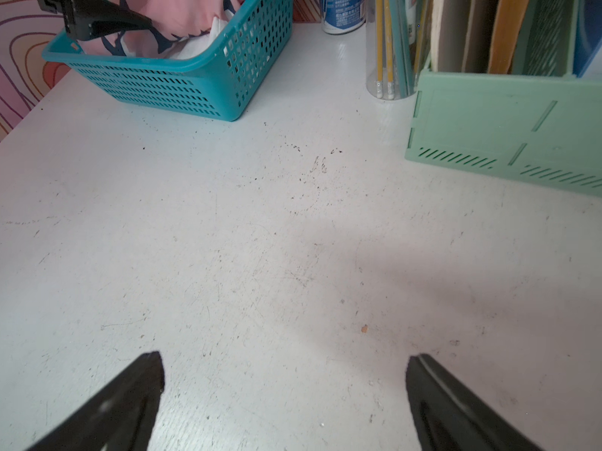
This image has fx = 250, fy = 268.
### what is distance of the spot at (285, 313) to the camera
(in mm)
228 millimeters

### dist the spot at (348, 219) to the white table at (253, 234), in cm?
10 centimeters

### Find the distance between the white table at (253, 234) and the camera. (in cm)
27 centimeters

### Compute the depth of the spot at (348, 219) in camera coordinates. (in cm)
25 centimeters

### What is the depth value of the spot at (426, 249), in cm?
23 centimeters

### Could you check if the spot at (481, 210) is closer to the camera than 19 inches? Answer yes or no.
yes

